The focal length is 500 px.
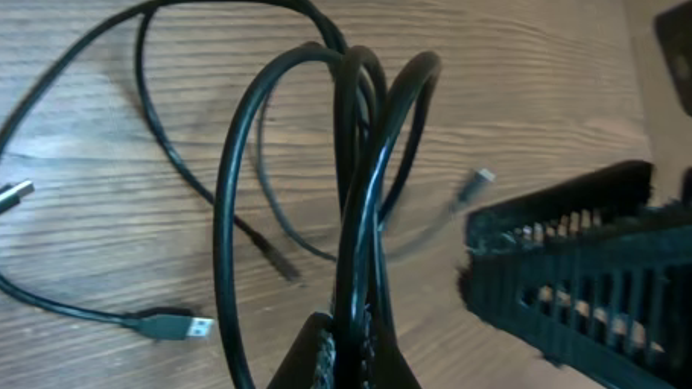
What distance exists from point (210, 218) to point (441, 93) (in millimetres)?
262

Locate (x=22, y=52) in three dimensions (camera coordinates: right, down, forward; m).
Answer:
(-0.163, -0.072, 0.245)

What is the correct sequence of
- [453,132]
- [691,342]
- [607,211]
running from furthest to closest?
[453,132], [607,211], [691,342]

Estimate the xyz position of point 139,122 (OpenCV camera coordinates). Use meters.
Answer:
(-0.118, -0.041, 0.280)

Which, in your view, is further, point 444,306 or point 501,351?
point 501,351

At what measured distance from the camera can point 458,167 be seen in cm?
47.0

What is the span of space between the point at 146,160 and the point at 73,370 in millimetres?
113

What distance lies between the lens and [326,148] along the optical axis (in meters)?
0.367

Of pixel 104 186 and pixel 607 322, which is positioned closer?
pixel 607 322

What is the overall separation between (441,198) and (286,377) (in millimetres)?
393

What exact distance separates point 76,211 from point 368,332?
0.223m

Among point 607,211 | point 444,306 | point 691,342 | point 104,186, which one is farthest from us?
point 444,306

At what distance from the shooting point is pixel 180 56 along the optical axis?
0.299 meters

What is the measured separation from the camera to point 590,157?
665mm

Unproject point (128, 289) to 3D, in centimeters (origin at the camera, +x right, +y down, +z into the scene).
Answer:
(-11.7, 5.1, 27.0)

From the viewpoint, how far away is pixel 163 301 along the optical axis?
11.08 inches

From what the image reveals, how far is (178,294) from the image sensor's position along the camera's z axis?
28.7 cm

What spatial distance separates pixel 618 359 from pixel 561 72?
58.3 cm

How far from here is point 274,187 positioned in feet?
1.099

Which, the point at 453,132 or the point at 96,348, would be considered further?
the point at 453,132

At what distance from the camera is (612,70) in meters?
0.750

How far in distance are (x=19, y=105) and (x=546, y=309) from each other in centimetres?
25.3

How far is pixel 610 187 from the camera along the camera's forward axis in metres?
0.197
